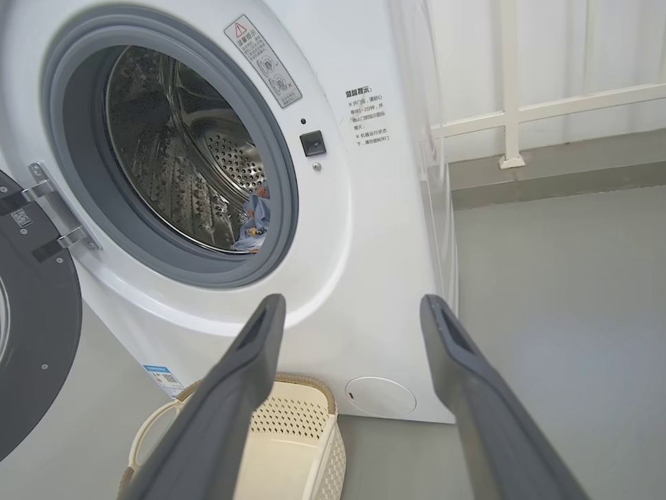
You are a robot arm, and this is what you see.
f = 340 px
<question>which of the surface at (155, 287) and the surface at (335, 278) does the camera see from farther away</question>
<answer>surface at (155, 287)</answer>
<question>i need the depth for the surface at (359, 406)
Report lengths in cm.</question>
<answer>48.5</answer>
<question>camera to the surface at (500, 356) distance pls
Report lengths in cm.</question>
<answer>53.9</answer>
